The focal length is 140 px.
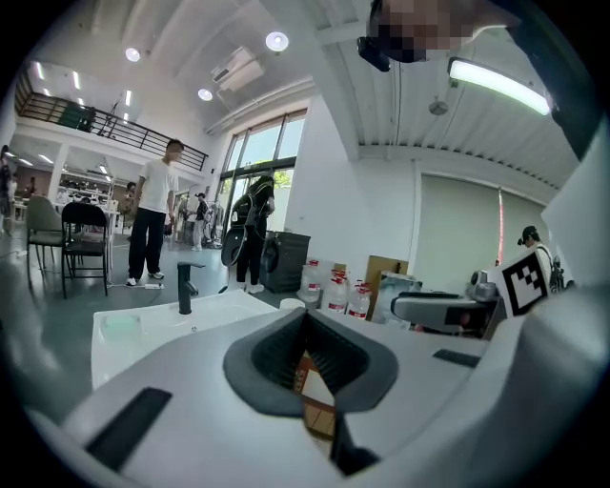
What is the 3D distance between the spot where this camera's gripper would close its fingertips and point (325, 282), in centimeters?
178.7

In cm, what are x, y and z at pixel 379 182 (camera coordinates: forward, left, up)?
(212.5, -125.3, 98.3)

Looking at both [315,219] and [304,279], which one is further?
[315,219]

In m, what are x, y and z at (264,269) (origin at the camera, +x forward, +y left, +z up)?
(2.066, 0.586, -0.408)

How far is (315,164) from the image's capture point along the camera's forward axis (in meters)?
2.662

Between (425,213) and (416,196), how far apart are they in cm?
32.2

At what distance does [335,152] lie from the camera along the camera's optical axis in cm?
247.7

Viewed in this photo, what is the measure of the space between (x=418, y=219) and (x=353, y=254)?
1.174 meters

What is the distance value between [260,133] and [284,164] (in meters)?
2.000

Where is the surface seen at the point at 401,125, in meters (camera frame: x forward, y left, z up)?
(1.472, -1.387, 1.659)

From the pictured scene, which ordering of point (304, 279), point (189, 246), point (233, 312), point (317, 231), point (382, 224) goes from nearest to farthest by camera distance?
point (233, 312), point (304, 279), point (382, 224), point (317, 231), point (189, 246)

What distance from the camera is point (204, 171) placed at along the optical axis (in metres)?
4.740

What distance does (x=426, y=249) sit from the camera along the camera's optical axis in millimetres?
1851

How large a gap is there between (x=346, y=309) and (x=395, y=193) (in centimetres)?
188.5

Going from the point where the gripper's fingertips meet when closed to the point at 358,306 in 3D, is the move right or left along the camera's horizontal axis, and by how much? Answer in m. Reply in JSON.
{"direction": "right", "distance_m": 0.607}

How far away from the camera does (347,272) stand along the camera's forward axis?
2283 millimetres

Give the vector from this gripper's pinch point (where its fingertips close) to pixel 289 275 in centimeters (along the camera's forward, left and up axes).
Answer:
(184.7, 21.4, -42.2)

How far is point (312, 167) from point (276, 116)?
270.8 cm

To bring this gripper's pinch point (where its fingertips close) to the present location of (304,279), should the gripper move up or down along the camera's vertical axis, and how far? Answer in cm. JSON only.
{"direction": "down", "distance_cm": 42.4}

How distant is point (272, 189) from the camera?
1.631 meters

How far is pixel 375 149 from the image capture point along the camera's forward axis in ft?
6.869

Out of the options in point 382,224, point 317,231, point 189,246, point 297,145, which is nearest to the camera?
point 382,224

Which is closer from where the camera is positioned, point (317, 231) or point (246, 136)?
point (317, 231)

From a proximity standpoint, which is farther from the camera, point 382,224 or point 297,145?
point 297,145

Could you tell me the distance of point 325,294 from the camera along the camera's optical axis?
5.001 feet

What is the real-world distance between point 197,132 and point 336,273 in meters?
6.825

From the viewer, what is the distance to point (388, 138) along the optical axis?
1.832m
